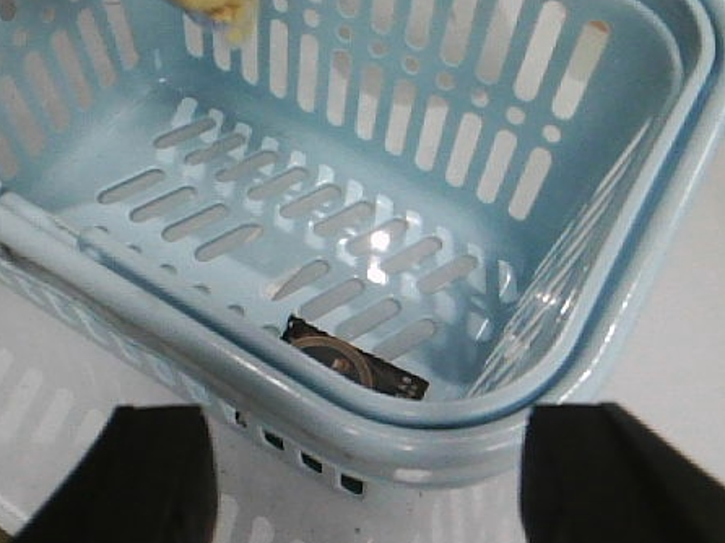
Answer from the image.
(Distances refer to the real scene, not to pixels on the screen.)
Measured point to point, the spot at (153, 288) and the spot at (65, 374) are 8.0 inches apart.
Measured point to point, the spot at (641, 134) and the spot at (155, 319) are 7.7 inches apart.
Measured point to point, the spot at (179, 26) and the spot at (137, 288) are 11.2 inches apart.
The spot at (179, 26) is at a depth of 17.8 inches.
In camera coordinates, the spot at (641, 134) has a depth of 11.9 inches.
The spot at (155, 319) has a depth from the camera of 8.1 inches.
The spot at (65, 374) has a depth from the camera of 15.4 inches.
